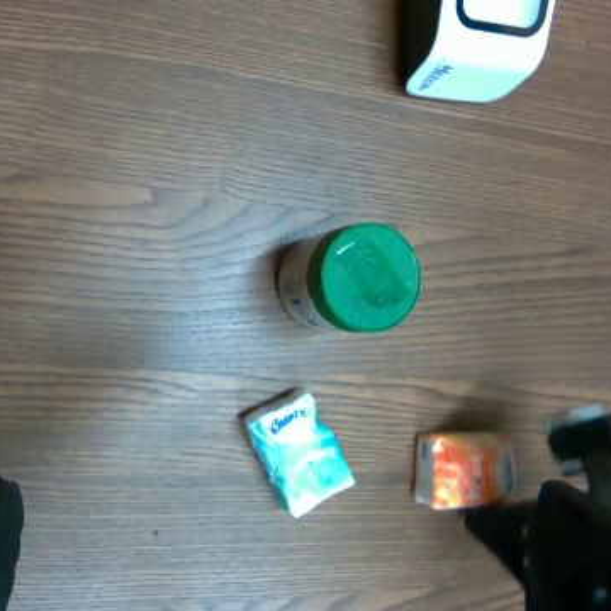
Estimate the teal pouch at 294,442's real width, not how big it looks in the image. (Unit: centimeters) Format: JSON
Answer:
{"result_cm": 5.0}
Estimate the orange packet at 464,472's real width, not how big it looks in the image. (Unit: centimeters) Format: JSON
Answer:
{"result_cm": 5.3}
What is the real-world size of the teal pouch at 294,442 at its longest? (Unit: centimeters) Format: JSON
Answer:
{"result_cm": 7.6}
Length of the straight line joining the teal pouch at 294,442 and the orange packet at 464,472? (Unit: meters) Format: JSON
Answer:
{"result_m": 0.137}
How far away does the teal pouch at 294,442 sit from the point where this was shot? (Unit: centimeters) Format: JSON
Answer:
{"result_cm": 36.9}
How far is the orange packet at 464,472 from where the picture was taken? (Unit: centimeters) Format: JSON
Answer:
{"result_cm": 40.7}
